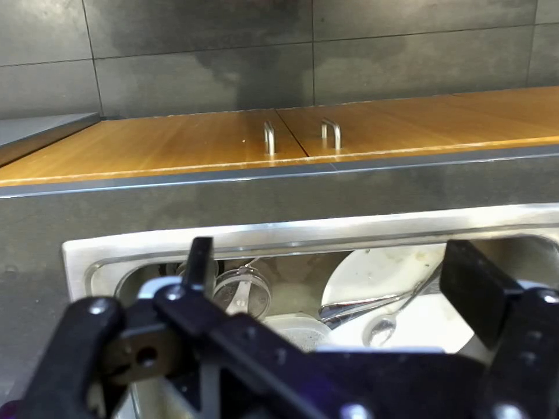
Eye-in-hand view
Q: Depth-wise, the white plate located at (x=382, y=270) or the steel sink located at (x=344, y=228): which comes first?
A: steel sink
Q: Compare the depth of the spoon located at (x=381, y=331) and the point at (x=56, y=48); which is closer to the camera?
A: spoon located at (x=381, y=331)
Q: What distance is the point at (x=429, y=273) from the camera at? In inches, please. Leave out the unit.
A: 23.0
Q: What's the depth to the point at (x=209, y=37)? In inches, please. Leave out the unit.
A: 45.8
Q: Is the point at (x=40, y=206) nearer to the point the photo was taken from than the point at (x=385, y=20)? (Y/N)
A: Y
